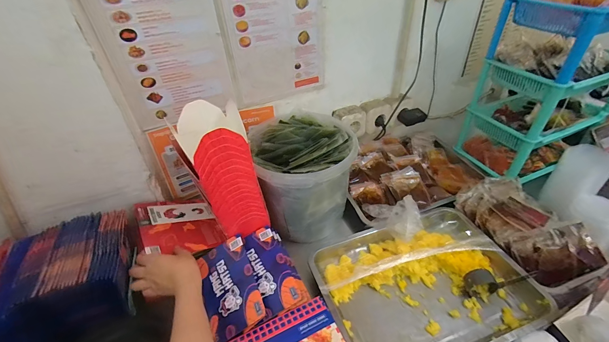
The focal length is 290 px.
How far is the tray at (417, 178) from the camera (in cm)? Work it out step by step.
Opposite edges: (350, 204), (479, 172)
Real span ≈ 37.1 cm
Apparent span = sqrt((479 - 350)^2 + (204 - 172)^2) = 133 px
Distance from the camera = focal length * real span / apparent span = 290 * 37.1 / 133 = 80.9 cm
